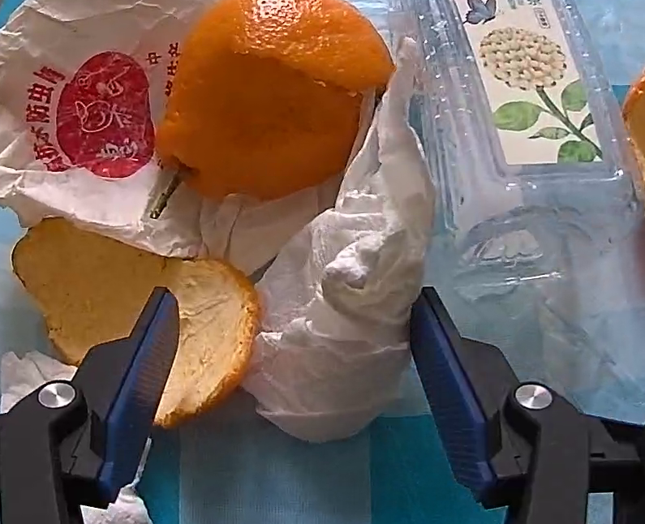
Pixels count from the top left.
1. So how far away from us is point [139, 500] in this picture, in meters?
0.123 meters
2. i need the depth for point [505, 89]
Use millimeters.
107 millimeters
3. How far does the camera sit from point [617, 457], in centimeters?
7.2 centimeters
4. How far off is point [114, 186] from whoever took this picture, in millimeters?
151 millimeters
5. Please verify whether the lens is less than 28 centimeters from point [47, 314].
yes
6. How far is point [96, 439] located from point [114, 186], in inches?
3.9 inches
